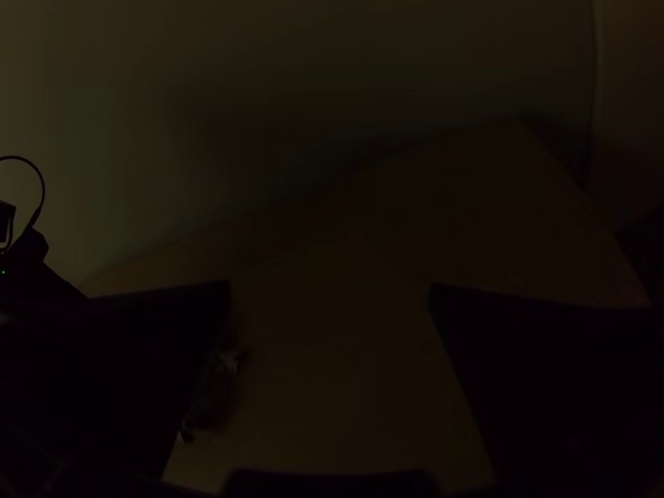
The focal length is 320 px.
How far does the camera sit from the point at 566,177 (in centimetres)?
33.2

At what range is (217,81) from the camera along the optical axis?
16.03 inches

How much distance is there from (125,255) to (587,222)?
36.61 inches

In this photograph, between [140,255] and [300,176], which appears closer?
[300,176]

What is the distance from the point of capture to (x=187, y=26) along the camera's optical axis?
0.332 meters

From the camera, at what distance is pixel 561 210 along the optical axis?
31.4 centimetres

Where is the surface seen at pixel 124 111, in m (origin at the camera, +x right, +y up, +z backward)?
(-0.356, 0.223, -0.415)

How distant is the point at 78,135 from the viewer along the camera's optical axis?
0.428 m

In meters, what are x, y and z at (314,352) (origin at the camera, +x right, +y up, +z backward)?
(-0.020, -0.122, -0.357)

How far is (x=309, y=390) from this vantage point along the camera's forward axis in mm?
331

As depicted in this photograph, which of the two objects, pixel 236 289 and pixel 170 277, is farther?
pixel 170 277

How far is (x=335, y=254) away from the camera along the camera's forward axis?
0.432 meters

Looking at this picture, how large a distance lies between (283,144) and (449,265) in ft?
1.083

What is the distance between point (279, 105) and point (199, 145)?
15.9 cm

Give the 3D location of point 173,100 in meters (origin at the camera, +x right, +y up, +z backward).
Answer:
(-0.254, 0.229, -0.419)

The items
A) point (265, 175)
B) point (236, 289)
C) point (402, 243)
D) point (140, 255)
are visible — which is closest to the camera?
point (402, 243)

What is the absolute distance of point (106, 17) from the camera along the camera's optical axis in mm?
285

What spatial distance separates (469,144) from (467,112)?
0.080m

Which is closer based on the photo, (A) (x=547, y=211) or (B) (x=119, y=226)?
(A) (x=547, y=211)

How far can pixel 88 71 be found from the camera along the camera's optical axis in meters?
0.343

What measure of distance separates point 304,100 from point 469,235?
31.2 centimetres

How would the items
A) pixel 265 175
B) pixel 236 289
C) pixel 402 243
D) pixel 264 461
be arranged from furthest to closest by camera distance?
pixel 265 175
pixel 236 289
pixel 402 243
pixel 264 461

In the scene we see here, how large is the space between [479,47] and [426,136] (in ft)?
0.610
